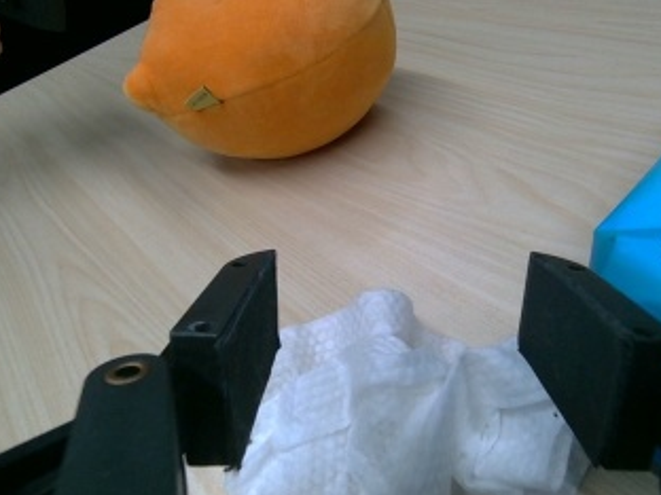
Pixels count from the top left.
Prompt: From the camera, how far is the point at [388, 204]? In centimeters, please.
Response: 23.2 cm.

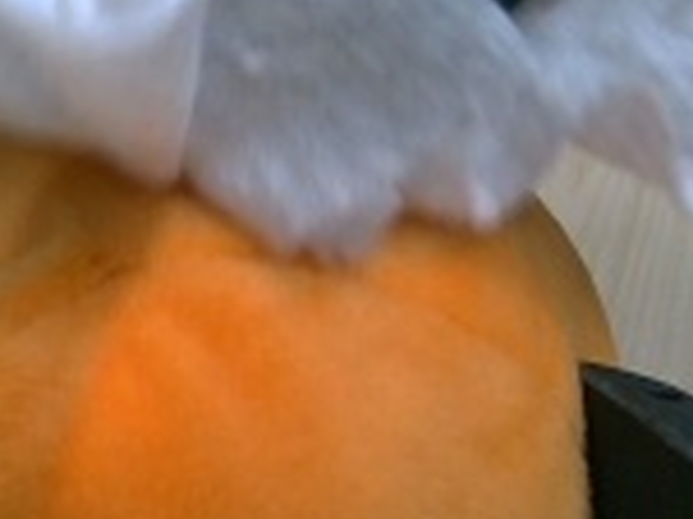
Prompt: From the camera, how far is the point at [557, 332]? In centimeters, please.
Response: 9.2 cm.

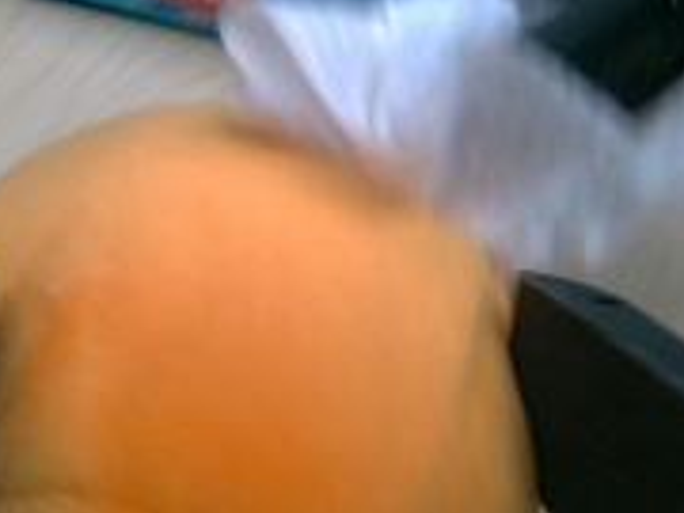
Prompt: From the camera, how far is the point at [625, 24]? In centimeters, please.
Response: 12.0 cm.

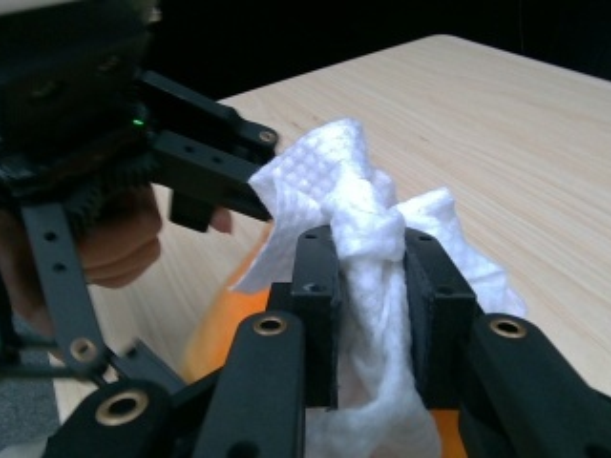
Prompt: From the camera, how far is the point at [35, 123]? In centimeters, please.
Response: 12.4 cm.

